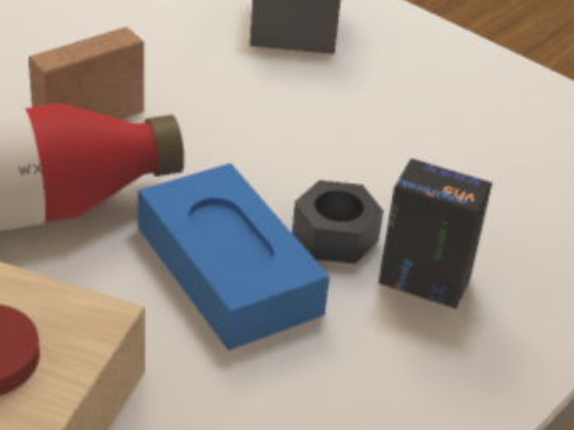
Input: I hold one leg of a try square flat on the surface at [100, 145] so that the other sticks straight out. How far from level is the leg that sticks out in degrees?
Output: 44
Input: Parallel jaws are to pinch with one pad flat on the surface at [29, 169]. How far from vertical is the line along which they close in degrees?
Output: 54
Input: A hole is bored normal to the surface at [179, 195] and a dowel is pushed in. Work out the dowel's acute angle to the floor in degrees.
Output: 90
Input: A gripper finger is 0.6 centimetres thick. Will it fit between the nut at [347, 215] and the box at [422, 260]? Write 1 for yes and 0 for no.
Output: 1
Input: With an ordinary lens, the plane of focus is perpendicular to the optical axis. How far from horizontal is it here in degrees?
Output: 50
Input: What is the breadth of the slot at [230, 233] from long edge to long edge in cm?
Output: 2.6
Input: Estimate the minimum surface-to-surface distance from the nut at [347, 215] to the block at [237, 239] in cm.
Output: 1.4
